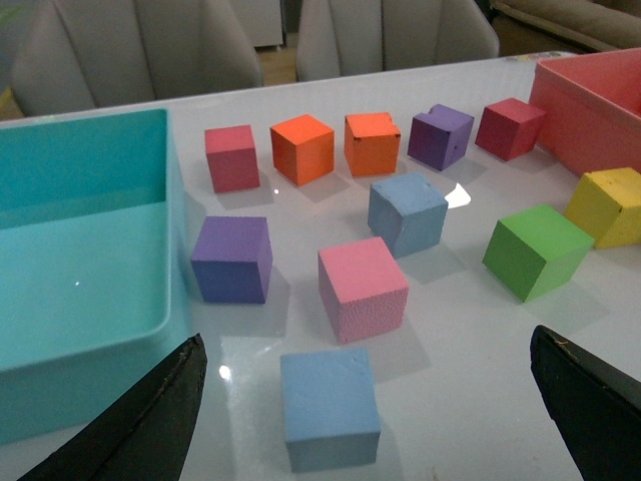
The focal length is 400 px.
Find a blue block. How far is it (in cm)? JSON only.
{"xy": [333, 423], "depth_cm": 24.1}
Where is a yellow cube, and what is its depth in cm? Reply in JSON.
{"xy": [604, 205], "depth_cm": 40.9}
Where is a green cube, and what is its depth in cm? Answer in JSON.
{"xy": [535, 253], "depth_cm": 34.5}
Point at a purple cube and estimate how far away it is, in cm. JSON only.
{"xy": [232, 260], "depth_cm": 33.9}
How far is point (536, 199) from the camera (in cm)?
49.8
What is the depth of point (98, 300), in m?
0.388
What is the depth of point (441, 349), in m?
0.348
